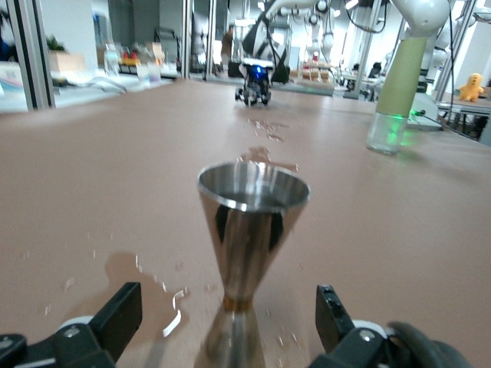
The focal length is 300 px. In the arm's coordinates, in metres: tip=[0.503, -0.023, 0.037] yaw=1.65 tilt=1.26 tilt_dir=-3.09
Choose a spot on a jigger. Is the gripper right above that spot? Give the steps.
Jigger: at (266, 192)
Where the gripper would land: (229, 299)
Error right in the image ≈ 0.014 m
Error up in the image ≈ 0.003 m
Image right, in the arm's axes = (cos(yaw), sin(yaw)) = (cos(1.65), sin(1.65)) = (-0.079, 0.997)
Image up, in the arm's axes = (-sin(yaw), cos(yaw)) = (-0.997, -0.079)
Move = error right * image right + error up * image up = 0.014 * (-0.079, 0.997) + 0.003 * (-0.997, -0.079) = (-0.004, 0.014) m
Goal = tip + move = (0.503, -0.023) + (-0.004, 0.014) = (0.499, -0.009) m
Distance to move = sqrt((-0.004)^2 + 0.014^2) = 0.015 m
Lined up (within 0.02 m)? 0.015 < 0.02, so yes
